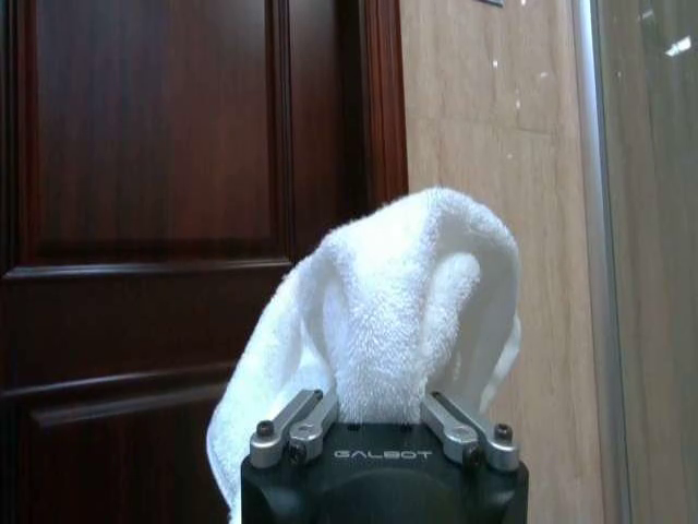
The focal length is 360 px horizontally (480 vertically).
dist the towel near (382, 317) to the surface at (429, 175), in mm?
564
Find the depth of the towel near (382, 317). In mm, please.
173
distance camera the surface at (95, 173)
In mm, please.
595
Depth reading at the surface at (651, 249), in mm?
757
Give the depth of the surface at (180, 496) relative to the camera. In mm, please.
616
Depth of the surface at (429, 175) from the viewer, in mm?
698
